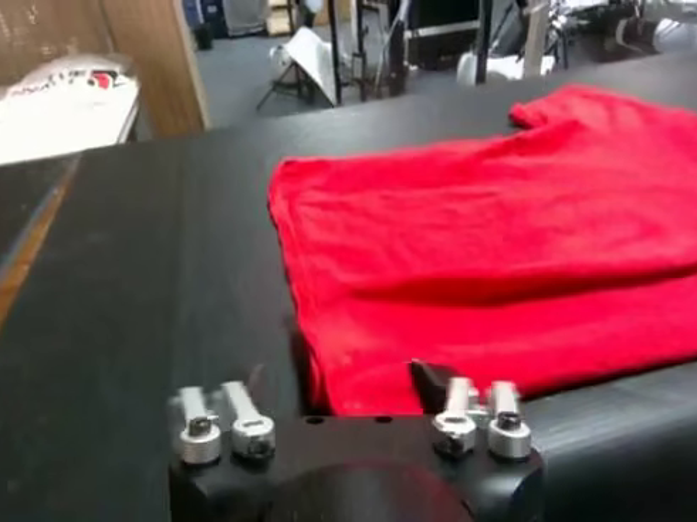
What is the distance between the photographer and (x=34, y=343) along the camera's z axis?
1.037 ft

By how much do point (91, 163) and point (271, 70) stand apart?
4.003m

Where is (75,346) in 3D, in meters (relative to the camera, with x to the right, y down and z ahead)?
(-0.190, 0.060, 0.313)

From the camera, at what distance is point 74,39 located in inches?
45.51

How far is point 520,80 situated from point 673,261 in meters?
0.481

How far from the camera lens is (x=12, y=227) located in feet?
1.508

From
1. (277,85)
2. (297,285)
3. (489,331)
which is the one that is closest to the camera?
(489,331)

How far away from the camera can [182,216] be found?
452 millimetres

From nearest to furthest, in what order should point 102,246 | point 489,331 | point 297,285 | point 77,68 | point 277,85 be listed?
point 489,331, point 297,285, point 102,246, point 77,68, point 277,85

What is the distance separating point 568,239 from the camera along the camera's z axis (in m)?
0.367

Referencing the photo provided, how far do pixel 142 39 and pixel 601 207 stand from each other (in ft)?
3.556

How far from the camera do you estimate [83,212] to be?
0.475 metres

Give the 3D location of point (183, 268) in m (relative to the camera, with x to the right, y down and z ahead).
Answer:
(-0.137, 0.006, 0.380)

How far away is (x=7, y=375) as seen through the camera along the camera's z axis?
0.294 m

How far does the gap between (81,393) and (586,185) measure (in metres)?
0.437

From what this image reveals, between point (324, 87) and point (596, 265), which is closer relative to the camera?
point (596, 265)

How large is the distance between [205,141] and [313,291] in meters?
0.375

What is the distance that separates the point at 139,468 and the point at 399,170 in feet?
1.105

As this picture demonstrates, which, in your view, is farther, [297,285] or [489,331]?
[297,285]

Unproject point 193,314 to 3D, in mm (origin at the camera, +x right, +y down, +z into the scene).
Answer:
(-113, 39, 334)

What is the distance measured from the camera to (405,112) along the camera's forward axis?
64.4cm

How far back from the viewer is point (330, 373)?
0.895 feet
